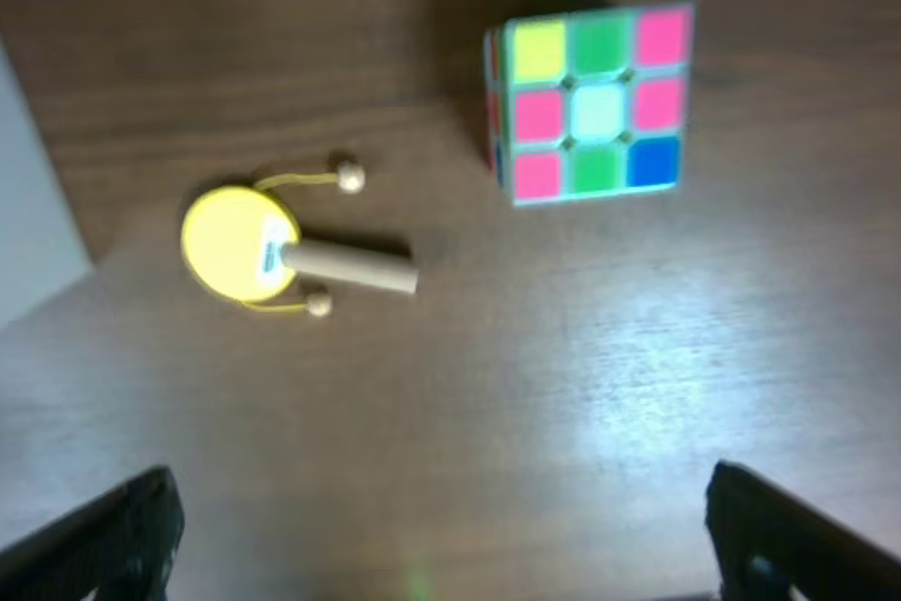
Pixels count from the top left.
Suppose I rotate this shot 90° clockwise to make it portrait. Will the yellow disc sit higher or lower in the frame than the cube located at (586, 69)? Answer: higher
Would pushing the yellow disc to the left, as seen from the camera, move it toward the cube located at (586, 69)? Answer: no
